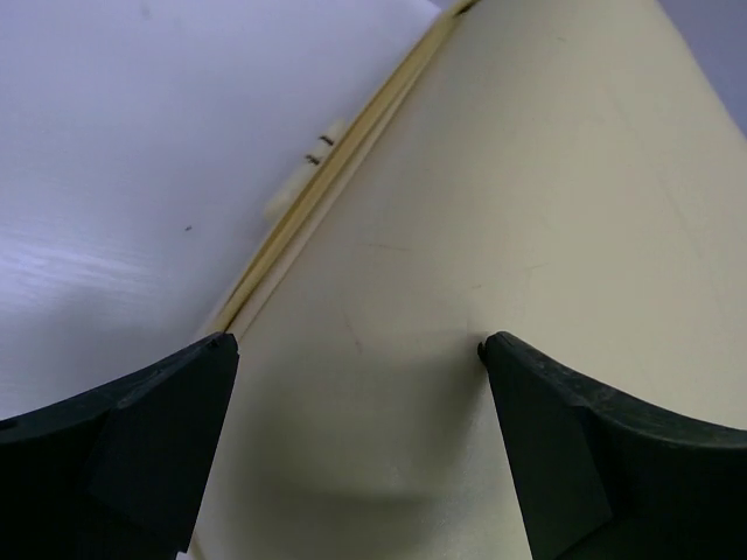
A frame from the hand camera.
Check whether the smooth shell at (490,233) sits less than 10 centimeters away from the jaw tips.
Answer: Yep.
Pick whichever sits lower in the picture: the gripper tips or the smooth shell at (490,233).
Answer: The gripper tips.
